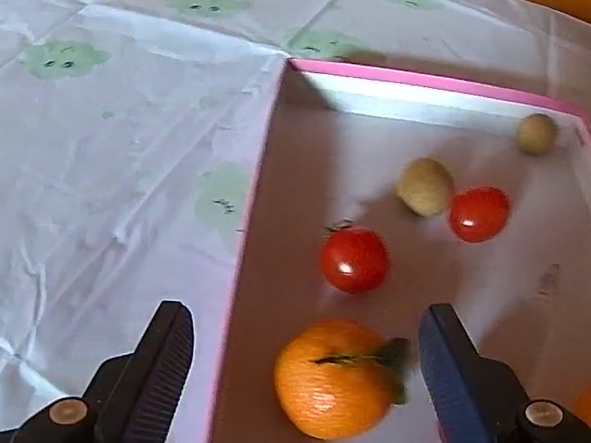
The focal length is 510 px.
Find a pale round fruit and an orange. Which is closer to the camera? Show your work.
Pale round fruit: at (425, 188), depth ≈ 23.1 cm
Orange: at (337, 376), depth ≈ 14.9 cm
Depths: 14.9 < 23.1
Closer: orange
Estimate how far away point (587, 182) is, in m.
0.263
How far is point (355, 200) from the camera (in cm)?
24.7
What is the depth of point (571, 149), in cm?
28.4
